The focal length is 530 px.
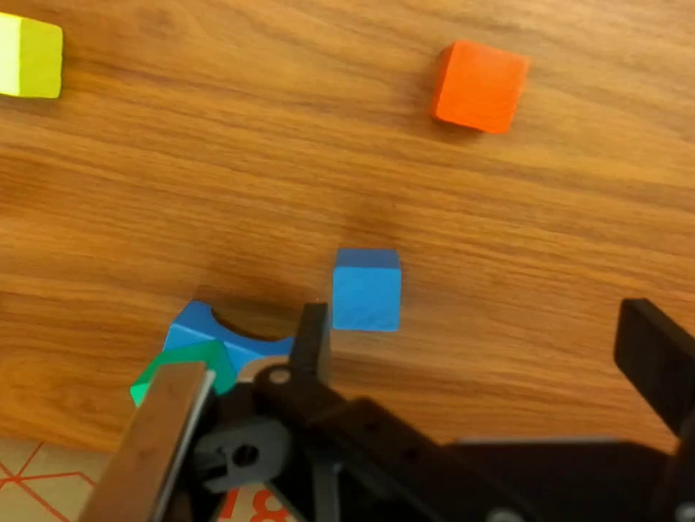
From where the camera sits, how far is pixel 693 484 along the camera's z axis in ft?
0.239

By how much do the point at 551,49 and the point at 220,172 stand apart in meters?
0.155

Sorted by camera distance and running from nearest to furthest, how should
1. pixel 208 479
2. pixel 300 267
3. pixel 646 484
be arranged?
pixel 646 484
pixel 208 479
pixel 300 267

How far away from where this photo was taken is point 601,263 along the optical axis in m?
0.246

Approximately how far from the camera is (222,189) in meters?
0.249

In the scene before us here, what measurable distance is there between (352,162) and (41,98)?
0.454ft

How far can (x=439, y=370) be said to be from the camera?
0.269m

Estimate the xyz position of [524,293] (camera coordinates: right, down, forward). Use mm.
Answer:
(86, 16, 253)

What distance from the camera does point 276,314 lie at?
0.266 metres

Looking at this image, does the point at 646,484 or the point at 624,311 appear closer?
the point at 646,484

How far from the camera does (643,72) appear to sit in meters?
0.220

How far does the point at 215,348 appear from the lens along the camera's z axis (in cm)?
23.5

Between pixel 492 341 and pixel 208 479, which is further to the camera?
pixel 492 341

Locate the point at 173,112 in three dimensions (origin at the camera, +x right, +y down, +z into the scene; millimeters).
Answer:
(-76, -66, 241)

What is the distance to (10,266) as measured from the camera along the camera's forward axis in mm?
269

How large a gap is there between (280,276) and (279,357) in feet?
0.132

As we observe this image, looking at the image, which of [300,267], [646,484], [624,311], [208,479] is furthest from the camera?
[300,267]

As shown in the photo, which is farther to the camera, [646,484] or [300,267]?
[300,267]

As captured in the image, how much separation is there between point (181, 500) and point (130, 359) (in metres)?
0.210

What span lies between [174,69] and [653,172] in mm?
217

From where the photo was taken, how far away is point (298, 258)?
25.6 cm

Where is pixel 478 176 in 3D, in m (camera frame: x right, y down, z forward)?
(0.060, -0.038, 0.238)

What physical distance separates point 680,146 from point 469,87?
10.8 centimetres
